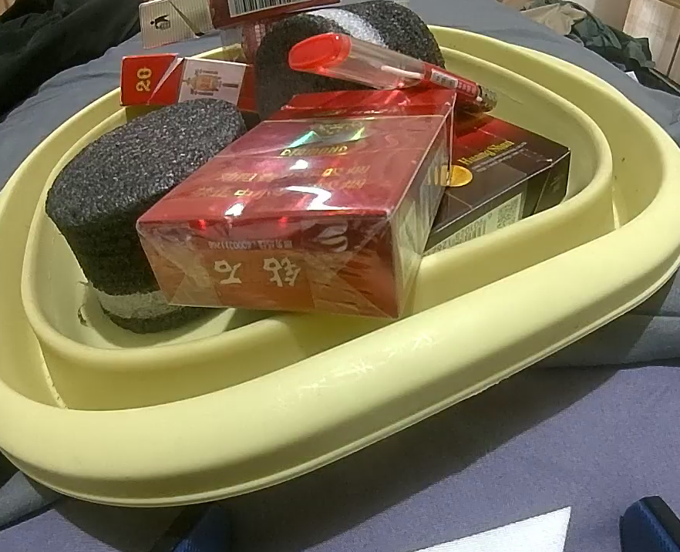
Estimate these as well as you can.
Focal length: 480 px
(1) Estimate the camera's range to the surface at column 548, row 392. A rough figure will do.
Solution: 0.13 m.
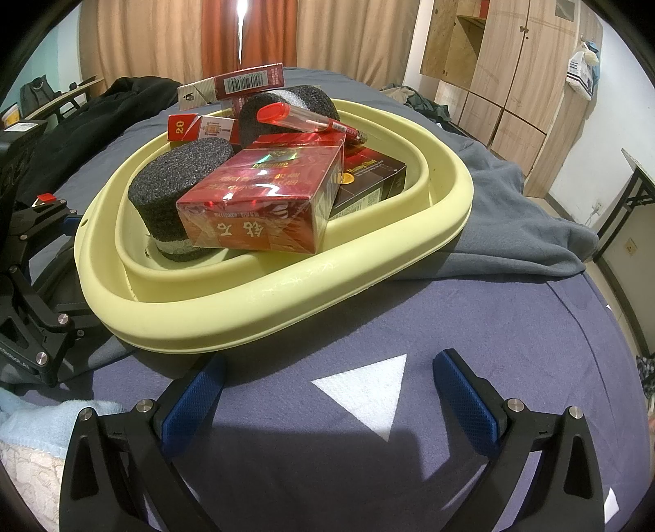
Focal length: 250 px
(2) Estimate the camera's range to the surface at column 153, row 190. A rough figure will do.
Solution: 0.10 m.
